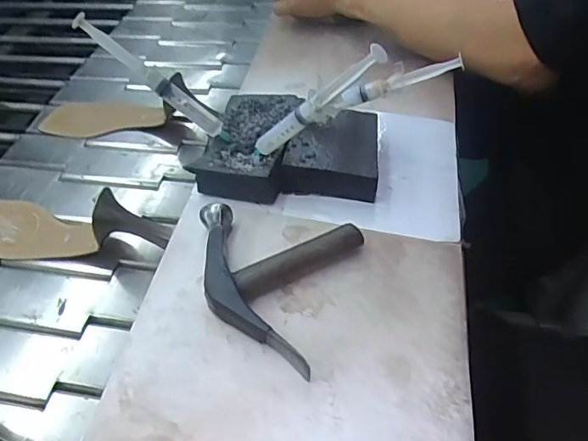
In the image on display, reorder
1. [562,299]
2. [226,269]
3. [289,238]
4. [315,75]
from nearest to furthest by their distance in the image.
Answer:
[226,269]
[289,238]
[315,75]
[562,299]

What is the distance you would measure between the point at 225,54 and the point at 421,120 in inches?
16.13

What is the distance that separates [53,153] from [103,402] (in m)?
0.39

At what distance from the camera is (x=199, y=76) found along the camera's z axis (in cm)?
79.0

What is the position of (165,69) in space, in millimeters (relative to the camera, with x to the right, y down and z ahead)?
(-200, -235, 786)

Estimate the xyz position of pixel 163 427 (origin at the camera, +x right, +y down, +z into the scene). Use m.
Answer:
(-0.087, 0.138, 0.338)

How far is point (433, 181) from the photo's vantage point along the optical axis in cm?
48.6

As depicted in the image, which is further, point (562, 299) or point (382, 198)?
point (562, 299)

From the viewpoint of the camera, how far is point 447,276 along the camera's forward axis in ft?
1.33

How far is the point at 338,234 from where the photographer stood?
414mm

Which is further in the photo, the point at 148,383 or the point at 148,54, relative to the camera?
the point at 148,54

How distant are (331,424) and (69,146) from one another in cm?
49.7

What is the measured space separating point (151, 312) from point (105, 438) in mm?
98

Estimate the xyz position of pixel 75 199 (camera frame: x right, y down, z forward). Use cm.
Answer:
(-24.9, -2.4, 57.6)

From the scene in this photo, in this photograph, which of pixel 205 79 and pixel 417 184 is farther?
pixel 205 79

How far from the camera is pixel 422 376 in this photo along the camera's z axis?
0.35 metres

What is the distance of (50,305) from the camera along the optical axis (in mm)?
476

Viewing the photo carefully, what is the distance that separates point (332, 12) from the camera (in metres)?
0.68

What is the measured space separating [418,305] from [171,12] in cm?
77.1

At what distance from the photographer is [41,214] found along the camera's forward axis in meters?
0.56

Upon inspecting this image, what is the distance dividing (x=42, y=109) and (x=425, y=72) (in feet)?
1.81

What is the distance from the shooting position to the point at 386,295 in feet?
1.30

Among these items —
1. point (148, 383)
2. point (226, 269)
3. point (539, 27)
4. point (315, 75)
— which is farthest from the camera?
point (315, 75)
